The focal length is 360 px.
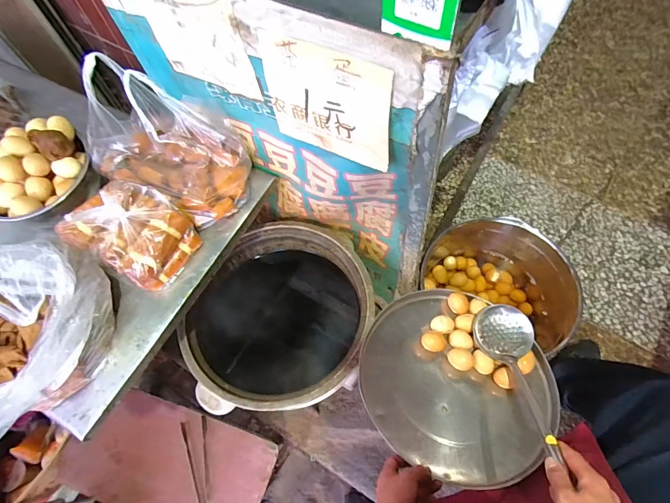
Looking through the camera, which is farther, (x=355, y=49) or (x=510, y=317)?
(x=510, y=317)

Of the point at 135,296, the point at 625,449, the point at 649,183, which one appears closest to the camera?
the point at 625,449

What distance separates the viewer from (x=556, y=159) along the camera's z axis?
1393mm

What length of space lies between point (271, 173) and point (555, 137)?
120.8cm

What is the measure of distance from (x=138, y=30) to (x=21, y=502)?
4.301ft

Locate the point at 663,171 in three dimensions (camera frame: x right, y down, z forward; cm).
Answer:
(121.1, -29.2, 131.8)

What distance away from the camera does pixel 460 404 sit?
68.7 cm

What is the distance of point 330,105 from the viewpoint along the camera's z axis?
52.5 centimetres

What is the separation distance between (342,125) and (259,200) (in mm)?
315

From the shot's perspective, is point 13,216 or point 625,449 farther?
point 13,216

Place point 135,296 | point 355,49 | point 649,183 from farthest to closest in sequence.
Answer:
point 649,183, point 135,296, point 355,49

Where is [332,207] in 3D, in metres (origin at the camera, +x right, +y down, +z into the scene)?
(-0.004, -0.093, 0.795)

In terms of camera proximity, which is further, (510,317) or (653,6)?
(653,6)

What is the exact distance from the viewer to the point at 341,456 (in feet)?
3.795

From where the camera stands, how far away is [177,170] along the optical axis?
775mm

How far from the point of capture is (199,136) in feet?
2.386

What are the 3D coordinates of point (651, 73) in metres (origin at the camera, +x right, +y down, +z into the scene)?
(1.345, -0.752, 1.544)

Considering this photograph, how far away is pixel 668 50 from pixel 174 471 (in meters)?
2.442

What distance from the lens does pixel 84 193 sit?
2.636 ft

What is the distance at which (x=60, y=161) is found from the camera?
0.751m

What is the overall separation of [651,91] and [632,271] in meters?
0.861

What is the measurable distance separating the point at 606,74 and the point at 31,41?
7.524 feet

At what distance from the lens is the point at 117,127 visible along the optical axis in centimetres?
71.0
